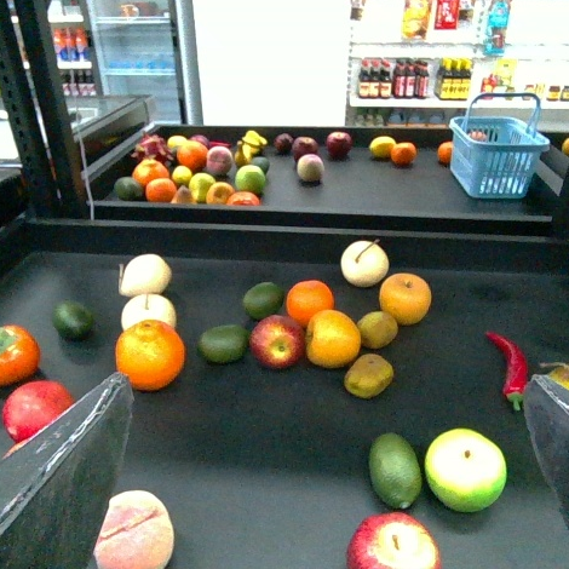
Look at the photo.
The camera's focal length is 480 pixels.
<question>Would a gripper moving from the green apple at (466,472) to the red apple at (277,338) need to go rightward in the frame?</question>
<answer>no</answer>
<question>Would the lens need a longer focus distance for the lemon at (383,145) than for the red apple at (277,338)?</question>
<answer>yes</answer>
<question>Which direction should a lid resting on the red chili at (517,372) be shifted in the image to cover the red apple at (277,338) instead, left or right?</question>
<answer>left</answer>
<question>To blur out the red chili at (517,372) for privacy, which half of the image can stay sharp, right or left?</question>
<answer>left</answer>
